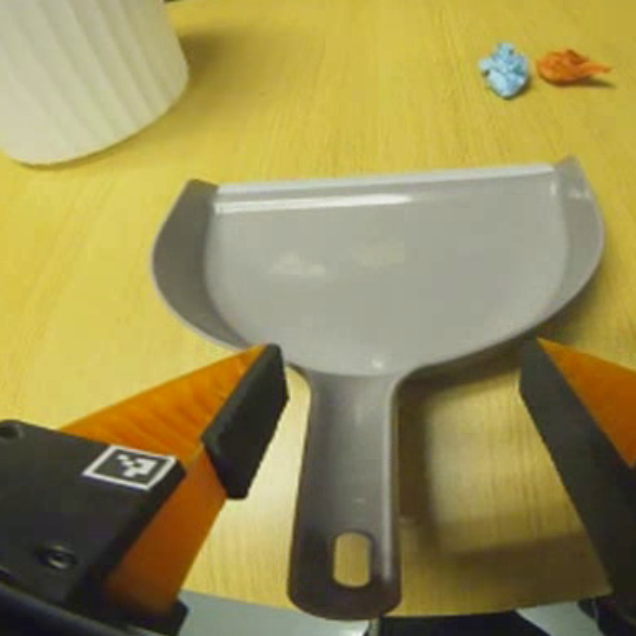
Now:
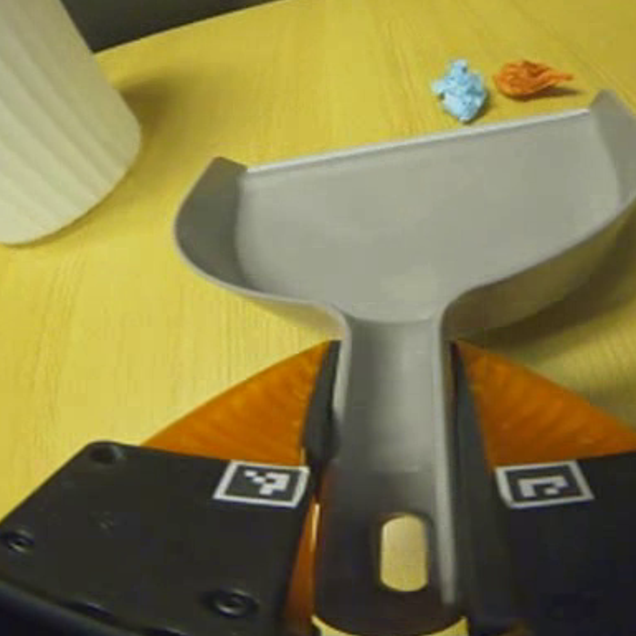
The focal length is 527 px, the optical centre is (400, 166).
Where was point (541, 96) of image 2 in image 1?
[577, 85]
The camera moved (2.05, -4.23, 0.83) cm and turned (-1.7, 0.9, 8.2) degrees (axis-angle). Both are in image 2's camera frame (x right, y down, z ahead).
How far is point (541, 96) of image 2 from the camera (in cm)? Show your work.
In image 1: (577, 85)
Lens distortion: too large to triangulate
Depth by eye ≈ 37.5 cm
